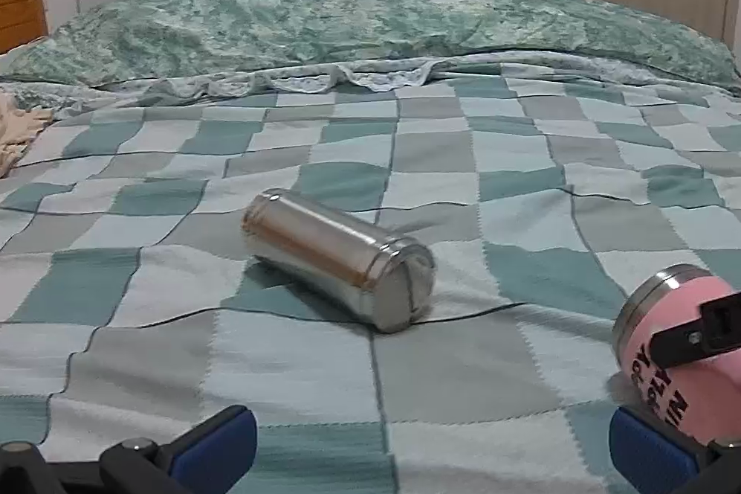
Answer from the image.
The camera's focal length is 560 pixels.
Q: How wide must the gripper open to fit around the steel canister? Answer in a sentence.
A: The span of the steel canister from edge to edge is 5.7 cm.
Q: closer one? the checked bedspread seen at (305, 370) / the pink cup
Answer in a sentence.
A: Looking at the checked bedspread and the pink cup, the camera sits closer to the pink cup.
